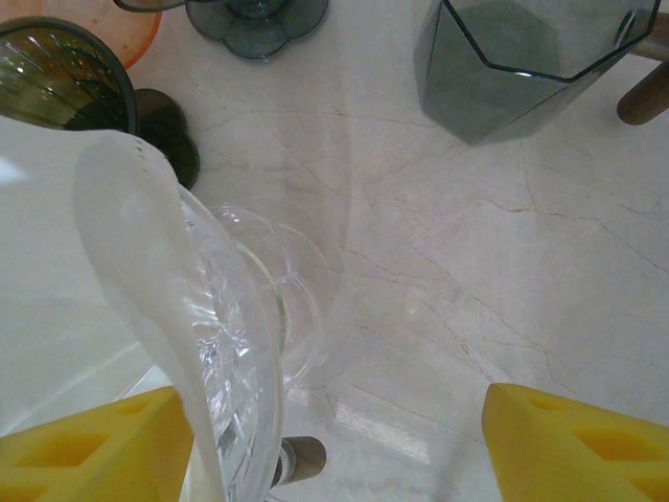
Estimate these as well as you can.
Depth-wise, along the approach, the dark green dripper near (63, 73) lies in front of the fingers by 18 cm.
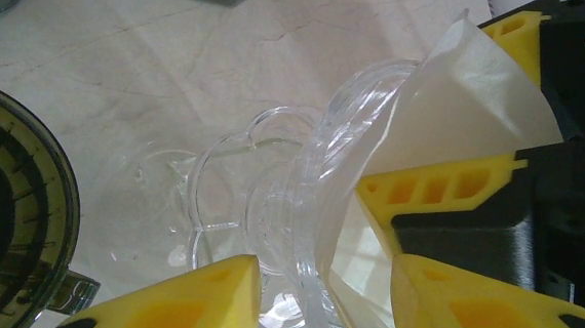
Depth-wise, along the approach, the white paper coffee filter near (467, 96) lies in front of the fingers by 5 cm.
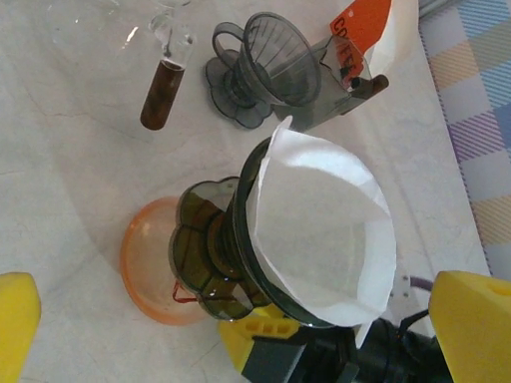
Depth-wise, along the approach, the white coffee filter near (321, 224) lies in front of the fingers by 9 cm.
